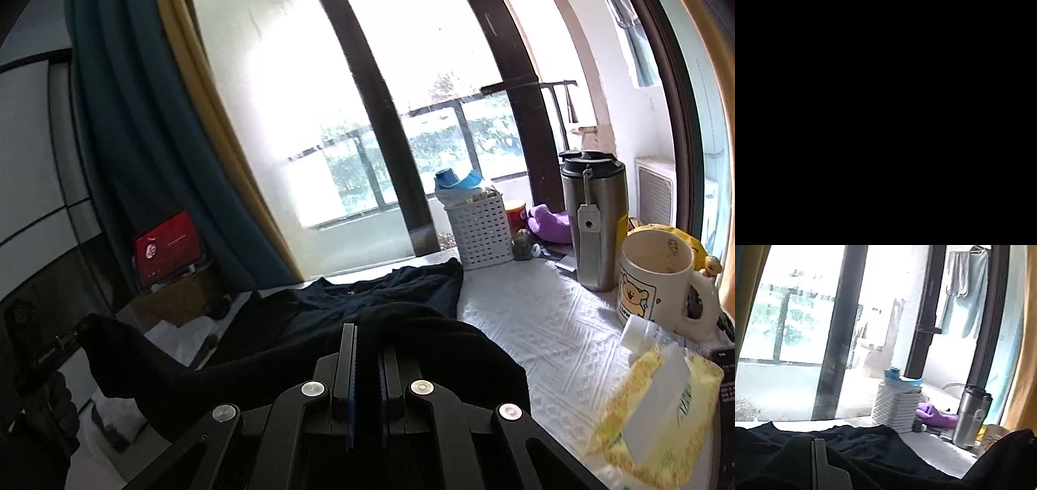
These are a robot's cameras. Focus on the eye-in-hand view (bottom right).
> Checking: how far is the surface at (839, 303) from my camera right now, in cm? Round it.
Close to 66 cm.
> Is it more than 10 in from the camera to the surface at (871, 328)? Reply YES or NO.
YES
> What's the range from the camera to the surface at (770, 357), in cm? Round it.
Roughly 59 cm.
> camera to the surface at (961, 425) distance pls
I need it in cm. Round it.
Looks like 66 cm.
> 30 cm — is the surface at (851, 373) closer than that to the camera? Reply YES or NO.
NO
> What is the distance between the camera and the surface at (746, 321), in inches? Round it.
Approximately 16 in.
